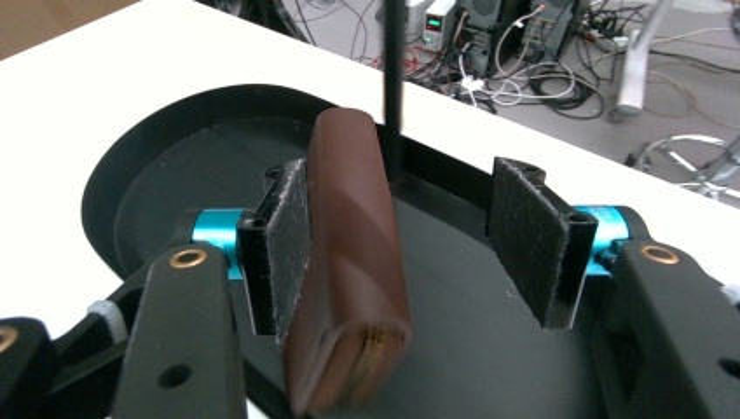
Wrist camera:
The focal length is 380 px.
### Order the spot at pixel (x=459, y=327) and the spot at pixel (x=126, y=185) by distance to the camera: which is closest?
the spot at pixel (x=459, y=327)

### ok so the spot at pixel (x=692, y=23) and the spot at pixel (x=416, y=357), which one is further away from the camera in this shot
the spot at pixel (x=692, y=23)

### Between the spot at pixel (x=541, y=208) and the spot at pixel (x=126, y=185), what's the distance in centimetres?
24.3 cm

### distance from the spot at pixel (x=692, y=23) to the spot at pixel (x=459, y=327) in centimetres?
207.5 cm

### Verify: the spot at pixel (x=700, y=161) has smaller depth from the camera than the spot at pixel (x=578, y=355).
no

